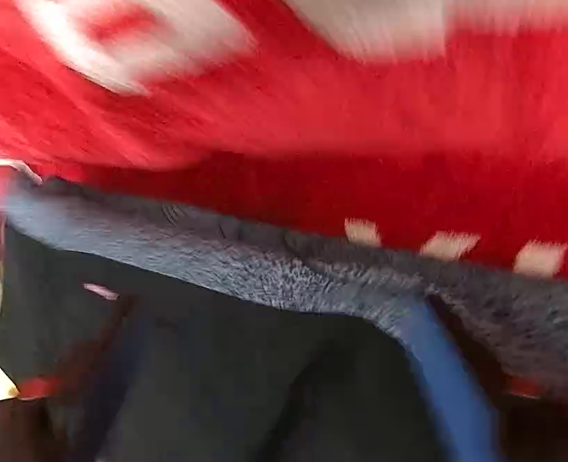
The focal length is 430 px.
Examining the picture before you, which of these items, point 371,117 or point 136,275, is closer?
point 371,117

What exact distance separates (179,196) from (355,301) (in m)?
0.121

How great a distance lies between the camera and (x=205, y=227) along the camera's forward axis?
0.211 meters

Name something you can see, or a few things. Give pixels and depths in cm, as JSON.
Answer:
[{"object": "red cloth", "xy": [429, 119], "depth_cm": 9.3}, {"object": "pants", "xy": [255, 412], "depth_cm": 18.7}]

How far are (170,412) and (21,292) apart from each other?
0.160 m

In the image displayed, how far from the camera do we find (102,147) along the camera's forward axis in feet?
0.625

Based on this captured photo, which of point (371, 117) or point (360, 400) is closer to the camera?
point (371, 117)

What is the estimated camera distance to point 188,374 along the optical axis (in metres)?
0.214

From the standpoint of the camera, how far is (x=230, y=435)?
0.194 metres

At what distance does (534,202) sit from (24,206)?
33.4 cm

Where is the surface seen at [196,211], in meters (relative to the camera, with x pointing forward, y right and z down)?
(0.223, -0.046, -0.010)

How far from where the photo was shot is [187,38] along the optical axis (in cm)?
8.3

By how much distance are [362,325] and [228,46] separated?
0.112 meters

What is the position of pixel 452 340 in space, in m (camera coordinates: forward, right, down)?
(0.109, 0.046, 0.031)

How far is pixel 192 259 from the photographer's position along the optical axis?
0.696 ft

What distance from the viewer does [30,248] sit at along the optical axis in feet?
0.929

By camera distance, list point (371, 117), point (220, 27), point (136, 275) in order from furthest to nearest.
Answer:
point (136, 275) > point (371, 117) > point (220, 27)

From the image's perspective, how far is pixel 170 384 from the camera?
0.222 metres
